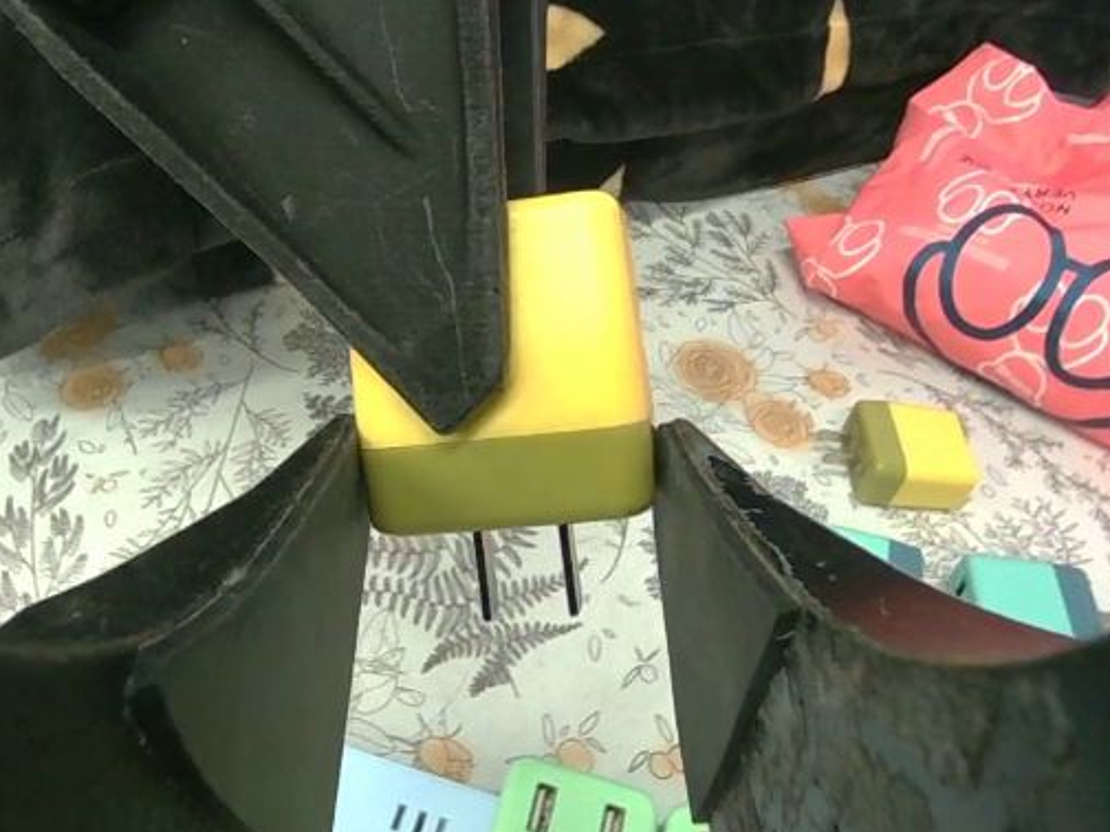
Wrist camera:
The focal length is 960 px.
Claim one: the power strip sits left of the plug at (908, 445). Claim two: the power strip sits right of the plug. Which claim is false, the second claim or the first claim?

the second claim

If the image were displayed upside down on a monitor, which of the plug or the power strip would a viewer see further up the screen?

the power strip

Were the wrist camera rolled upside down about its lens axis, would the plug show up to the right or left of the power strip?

left

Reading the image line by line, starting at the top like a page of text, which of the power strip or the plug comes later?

the power strip

